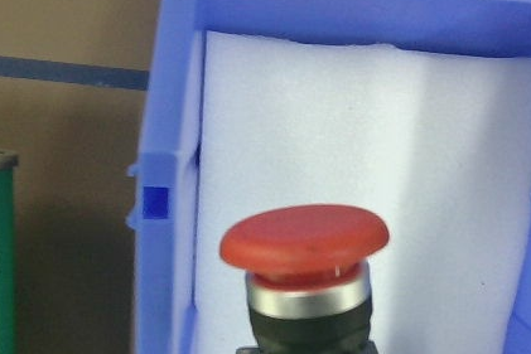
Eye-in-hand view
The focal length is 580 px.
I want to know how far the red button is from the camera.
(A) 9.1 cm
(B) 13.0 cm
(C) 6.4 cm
B
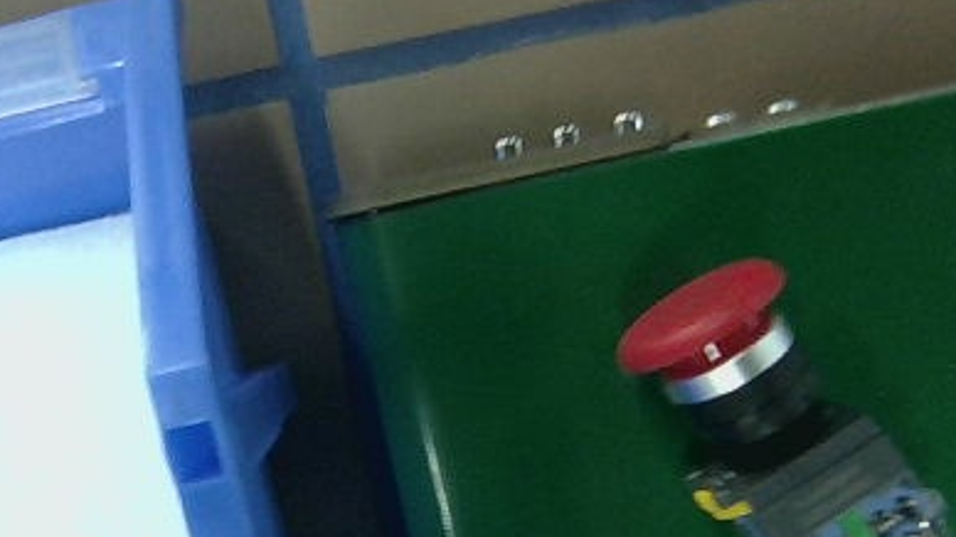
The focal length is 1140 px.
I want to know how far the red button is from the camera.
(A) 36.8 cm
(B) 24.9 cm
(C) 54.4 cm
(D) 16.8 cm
B
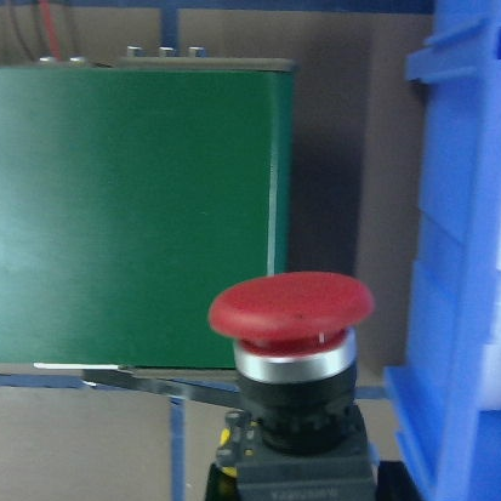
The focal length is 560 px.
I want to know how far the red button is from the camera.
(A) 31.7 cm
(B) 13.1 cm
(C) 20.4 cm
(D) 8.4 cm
B
